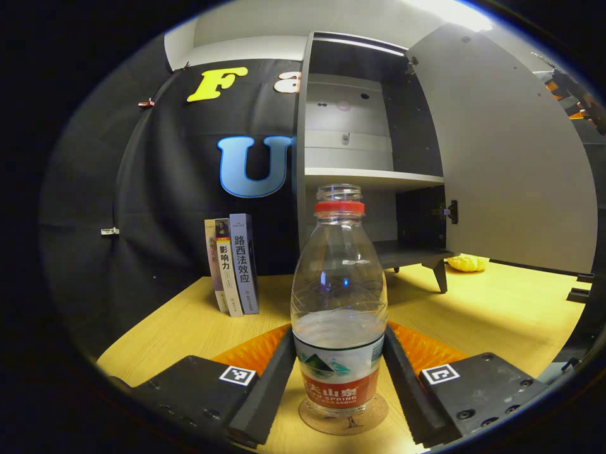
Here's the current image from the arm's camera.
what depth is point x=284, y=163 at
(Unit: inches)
30.4 in

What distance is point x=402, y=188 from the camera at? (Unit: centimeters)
50.7 cm

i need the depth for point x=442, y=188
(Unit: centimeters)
40.2 cm

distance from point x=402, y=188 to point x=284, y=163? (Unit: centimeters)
47.3 cm

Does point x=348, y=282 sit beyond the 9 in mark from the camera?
No

